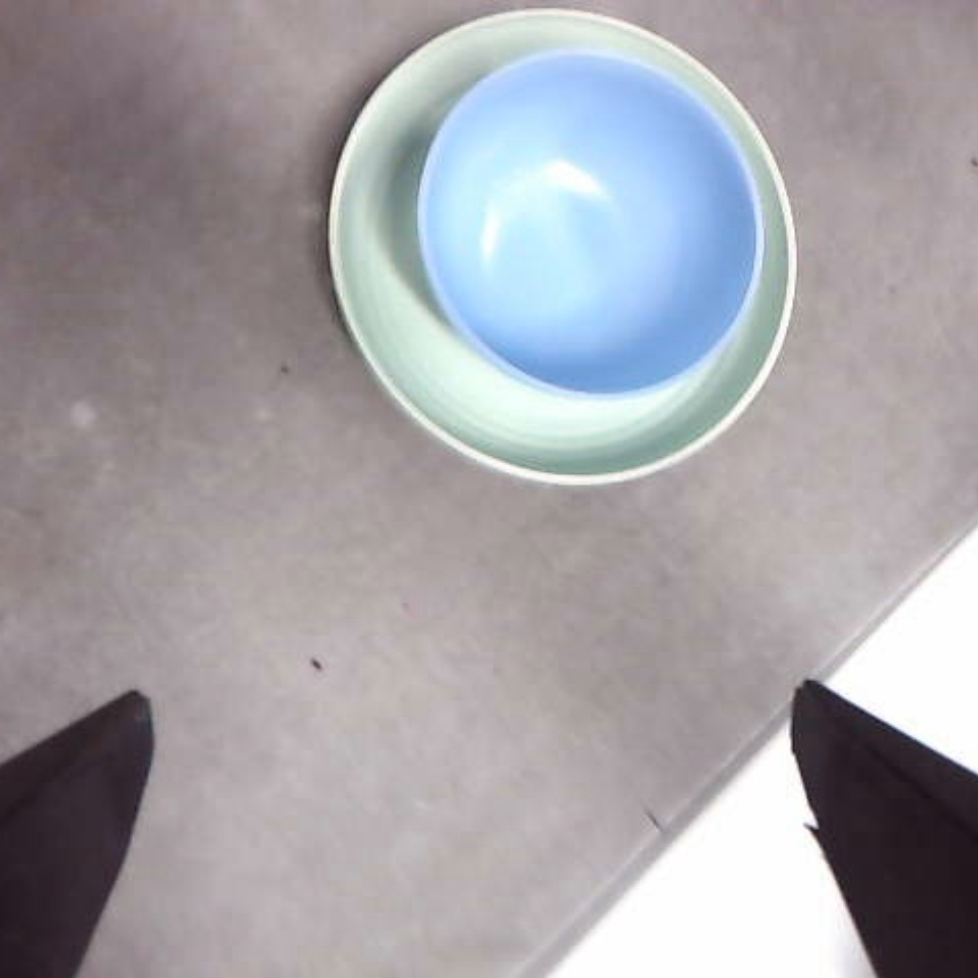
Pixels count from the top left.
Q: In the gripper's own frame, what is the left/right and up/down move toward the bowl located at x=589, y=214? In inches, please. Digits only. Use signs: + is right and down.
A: 1.9, -1.6
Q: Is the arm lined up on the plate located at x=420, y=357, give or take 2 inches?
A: yes
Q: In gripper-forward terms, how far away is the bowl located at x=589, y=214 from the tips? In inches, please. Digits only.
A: 12.6
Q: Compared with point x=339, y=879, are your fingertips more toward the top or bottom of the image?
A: top
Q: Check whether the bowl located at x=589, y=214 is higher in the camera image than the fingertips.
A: yes
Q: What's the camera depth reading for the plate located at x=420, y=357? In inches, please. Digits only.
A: 15.3
